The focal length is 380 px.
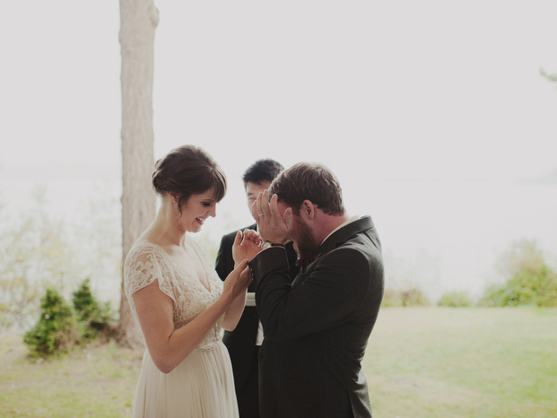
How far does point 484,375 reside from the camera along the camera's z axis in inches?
160

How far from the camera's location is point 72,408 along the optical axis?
367 centimetres

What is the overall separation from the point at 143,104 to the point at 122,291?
87.1 inches

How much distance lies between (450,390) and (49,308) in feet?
14.3

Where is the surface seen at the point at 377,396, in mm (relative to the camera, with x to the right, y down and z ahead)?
(1039, 1970, 4016)

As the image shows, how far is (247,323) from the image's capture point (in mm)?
2235

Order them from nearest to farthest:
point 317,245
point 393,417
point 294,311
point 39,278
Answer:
point 294,311 → point 317,245 → point 393,417 → point 39,278

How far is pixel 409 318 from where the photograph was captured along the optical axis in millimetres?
5052

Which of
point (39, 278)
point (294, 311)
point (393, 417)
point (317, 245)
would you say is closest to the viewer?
point (294, 311)

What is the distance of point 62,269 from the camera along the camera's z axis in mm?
4660

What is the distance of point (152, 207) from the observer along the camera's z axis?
14.9ft

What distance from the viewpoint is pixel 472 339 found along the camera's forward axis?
179 inches

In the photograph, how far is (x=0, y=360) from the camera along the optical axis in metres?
4.14

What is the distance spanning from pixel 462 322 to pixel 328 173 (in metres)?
4.25

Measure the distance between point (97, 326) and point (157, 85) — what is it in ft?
9.88

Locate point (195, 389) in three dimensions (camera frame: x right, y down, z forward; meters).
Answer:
(-0.35, 0.77, 1.65)

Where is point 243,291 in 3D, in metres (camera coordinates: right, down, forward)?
(-0.15, 0.36, 1.66)

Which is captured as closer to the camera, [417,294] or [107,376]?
[107,376]

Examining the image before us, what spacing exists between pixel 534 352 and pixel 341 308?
414 centimetres

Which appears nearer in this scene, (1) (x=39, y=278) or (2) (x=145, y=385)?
(2) (x=145, y=385)

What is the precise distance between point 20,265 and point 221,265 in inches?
131

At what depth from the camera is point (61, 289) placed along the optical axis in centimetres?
459

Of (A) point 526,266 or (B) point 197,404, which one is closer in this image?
(B) point 197,404
